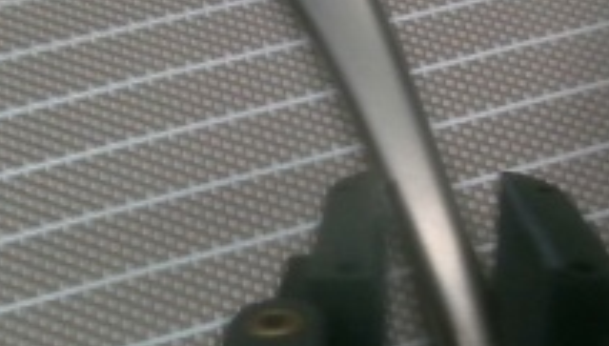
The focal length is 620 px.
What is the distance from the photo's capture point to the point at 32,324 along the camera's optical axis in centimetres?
11.2

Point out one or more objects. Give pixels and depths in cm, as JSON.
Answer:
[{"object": "shiny metal handle", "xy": [404, 130], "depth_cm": 10.8}, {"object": "striped mat", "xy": [64, 130], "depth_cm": 12.4}]

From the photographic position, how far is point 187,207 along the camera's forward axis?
0.116m

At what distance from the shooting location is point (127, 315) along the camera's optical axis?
11.0 centimetres

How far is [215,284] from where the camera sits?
110mm

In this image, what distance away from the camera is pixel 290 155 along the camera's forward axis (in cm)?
11.7

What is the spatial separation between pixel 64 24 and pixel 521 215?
99mm

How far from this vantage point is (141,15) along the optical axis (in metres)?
0.130

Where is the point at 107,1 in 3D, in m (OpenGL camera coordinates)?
(-0.039, 0.035, -0.132)

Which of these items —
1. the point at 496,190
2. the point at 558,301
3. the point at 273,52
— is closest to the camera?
the point at 558,301

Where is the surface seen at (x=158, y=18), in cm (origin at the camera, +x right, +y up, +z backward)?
(-2.9, 3.1, -13.0)

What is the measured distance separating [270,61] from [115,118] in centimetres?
3.1

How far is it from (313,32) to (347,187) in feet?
0.142

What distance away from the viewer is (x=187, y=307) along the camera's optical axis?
11.0cm

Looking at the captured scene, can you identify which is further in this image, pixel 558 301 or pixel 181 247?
pixel 181 247

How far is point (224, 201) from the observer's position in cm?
11.5

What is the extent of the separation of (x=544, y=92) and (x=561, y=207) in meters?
0.041
